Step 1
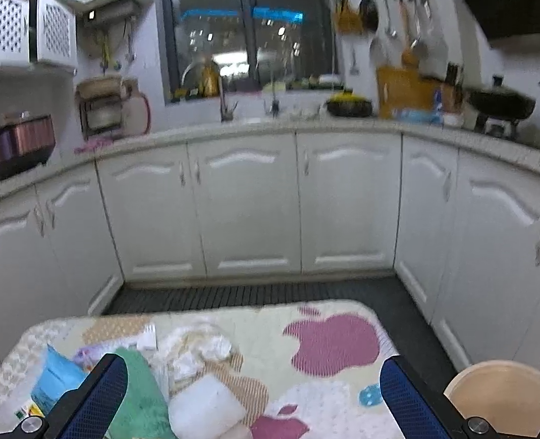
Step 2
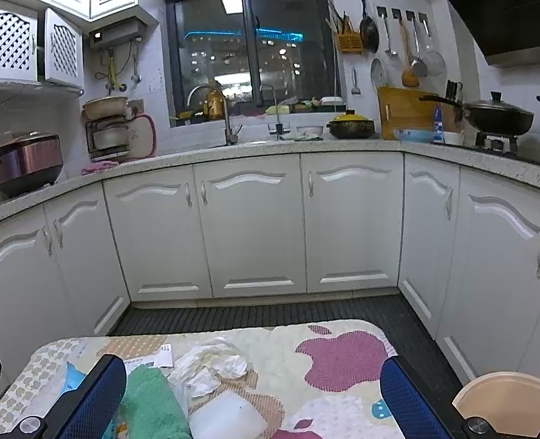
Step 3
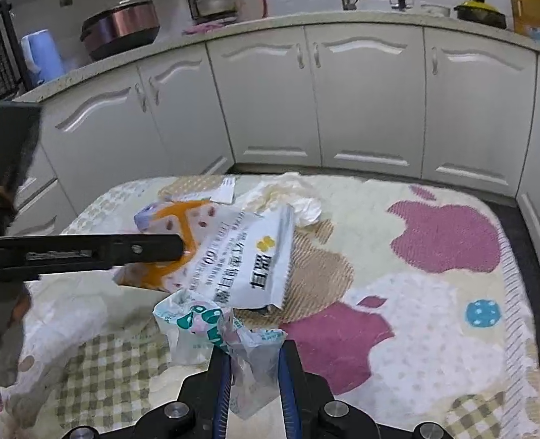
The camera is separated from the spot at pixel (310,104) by 50.5in.
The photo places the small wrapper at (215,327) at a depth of 4.4in.
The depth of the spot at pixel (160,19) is 57.5in.
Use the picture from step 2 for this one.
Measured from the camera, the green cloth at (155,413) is 9.0in away.
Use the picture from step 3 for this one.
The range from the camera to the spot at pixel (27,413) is 6.5in.
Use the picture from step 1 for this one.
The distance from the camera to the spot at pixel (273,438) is 9.7in.
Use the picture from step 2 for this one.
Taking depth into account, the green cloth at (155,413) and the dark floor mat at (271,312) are 48.2in apart.
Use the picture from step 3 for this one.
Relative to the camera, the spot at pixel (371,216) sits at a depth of 12.6in.
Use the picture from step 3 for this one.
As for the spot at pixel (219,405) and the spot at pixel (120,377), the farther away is the spot at pixel (120,377).
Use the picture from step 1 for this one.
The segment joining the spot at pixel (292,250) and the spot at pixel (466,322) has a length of 33.7in.
